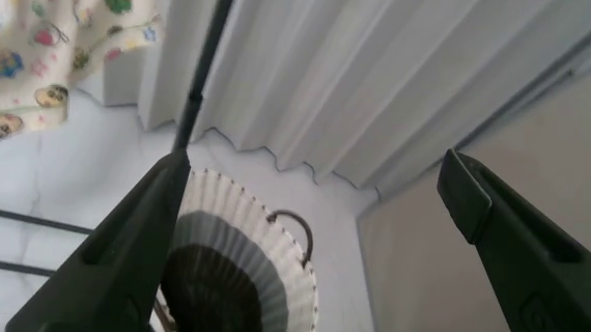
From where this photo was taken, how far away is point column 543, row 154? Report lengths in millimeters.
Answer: about 1013 mm
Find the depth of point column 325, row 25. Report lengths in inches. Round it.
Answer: about 44 in
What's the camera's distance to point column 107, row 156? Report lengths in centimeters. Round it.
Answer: about 121 cm
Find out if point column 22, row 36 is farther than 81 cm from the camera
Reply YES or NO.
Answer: NO
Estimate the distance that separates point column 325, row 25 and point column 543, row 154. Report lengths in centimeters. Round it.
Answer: about 79 cm
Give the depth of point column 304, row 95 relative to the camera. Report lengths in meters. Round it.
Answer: about 1.32 m
